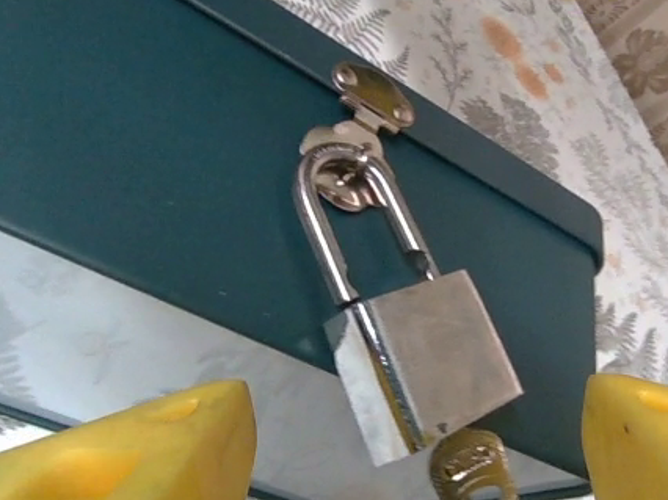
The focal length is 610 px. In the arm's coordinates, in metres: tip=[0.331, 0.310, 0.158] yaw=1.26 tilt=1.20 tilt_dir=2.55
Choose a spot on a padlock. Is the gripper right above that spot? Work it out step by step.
Padlock: pixel (432, 355)
Where the gripper would land: (388, 420)
Error right in the image ≈ 0.007 m
Error up in the image ≈ 0.012 m
Image right, in the arm's axes = (cos(yaw), sin(yaw)) = (cos(1.26), sin(1.26)) = (0.306, 0.952)
Image up, in the arm's axes = (-sin(yaw), cos(yaw)) = (-0.952, 0.306)
Move = error right × image right + error up × image up = 0.007 × (0.306, 0.952) + 0.012 × (-0.952, 0.306) = (-0.009, 0.010) m
Target = tip + move = (0.331, 0.310) + (-0.009, 0.010) = (0.322, 0.320) m
Length of the move = √((-0.009)² + 0.010²) = 0.013 m
Lined up (within 0.02 m)? 0.013 < 0.02, so yes
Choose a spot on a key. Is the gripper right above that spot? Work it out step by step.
Key: pixel (466, 475)
Where the gripper would land: (388, 420)
Error right in the image ≈ 0.023 m
Error up in the image ≈ -0.004 m
Image right, in the arm's axes = (cos(yaw), sin(yaw)) = (cos(1.26), sin(1.26)) = (0.306, 0.952)
Image up, in the arm's axes = (-sin(yaw), cos(yaw)) = (-0.952, 0.306)
Move = error right × image right + error up × image up = 0.023 × (0.306, 0.952) + (-0.004) × (-0.952, 0.306) = (0.011, 0.021) m
Target = tip + move = (0.331, 0.310) + (0.011, 0.021) = (0.342, 0.331) m
Length of the move = √(0.011² + 0.021²) = 0.024 m
Lined up (within 0.02 m)? 0.024 ≥ 0.02, so no
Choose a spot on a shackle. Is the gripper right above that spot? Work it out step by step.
Shackle: pixel (317, 221)
Where the gripper would land: (388, 420)
Error right in the image ≈ -0.014 m
Error up in the image ≈ 0.035 m
Image right, in the arm's axes = (cos(yaw), sin(yaw)) = (cos(1.26), sin(1.26)) = (0.306, 0.952)
Image up, in the arm's axes = (-sin(yaw), cos(yaw)) = (-0.952, 0.306)
Move = error right × image right + error up × image up = -0.014 × (0.306, 0.952) + 0.035 × (-0.952, 0.306) = (-0.038, -0.003) m
Target = tip + move = (0.331, 0.310) + (-0.038, -0.003) = (0.293, 0.307) m
Length of the move = √((-0.038)² + (-0.003)²) = 0.038 m
Lined up (within 0.02 m)? 0.038 ≥ 0.02, so no
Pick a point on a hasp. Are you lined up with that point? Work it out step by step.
Hasp: pixel (373, 96)
Where the gripper would land: (388, 420)
Error right in the image ≈ -0.003 m
Error up in the image ≈ 0.075 m
Image right, in the arm's axes = (cos(yaw), sin(yaw)) = (cos(1.26), sin(1.26)) = (0.306, 0.952)
Image up, in the arm's axes = (-sin(yaw), cos(yaw)) = (-0.952, 0.306)
Move = error right × image right + error up × image up = -0.003 × (0.306, 0.952) + 0.075 × (-0.952, 0.306) = (-0.072, 0.020) m
Target = tip + move = (0.331, 0.310) + (-0.072, 0.020) = (0.259, 0.330) m
Length of the move = √((-0.072)² + 0.020²) = 0.075 m
Lined up (within 0.02 m)? 0.075 ≥ 0.02, so no
